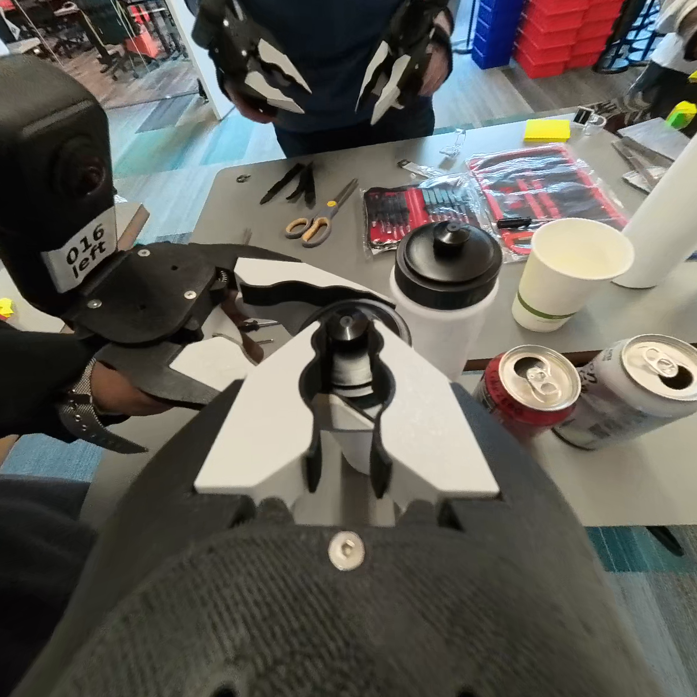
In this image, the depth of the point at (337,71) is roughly 22 in.
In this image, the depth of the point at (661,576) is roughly 32 in.
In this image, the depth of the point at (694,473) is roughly 11 in.
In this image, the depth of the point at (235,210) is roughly 24 in.
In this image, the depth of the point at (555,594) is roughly 2 in.
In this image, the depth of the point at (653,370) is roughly 8 in.
